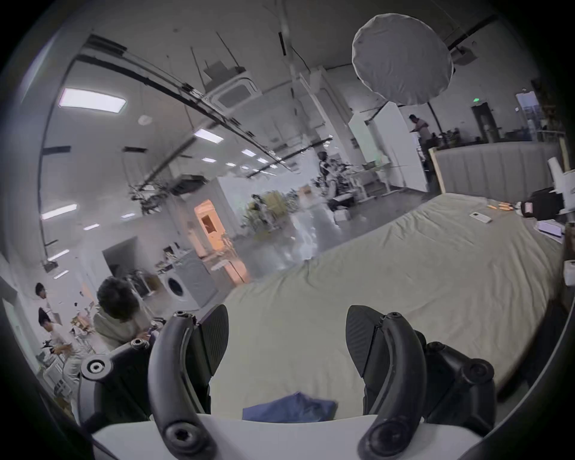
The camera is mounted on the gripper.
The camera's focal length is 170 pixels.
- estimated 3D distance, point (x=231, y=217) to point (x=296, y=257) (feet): 17.2
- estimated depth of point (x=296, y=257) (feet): 9.2
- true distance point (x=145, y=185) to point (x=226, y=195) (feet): 11.7
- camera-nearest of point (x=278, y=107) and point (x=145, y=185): point (x=145, y=185)
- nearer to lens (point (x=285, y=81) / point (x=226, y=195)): point (x=285, y=81)
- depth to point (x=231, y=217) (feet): 23.7
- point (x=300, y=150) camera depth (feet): 22.9
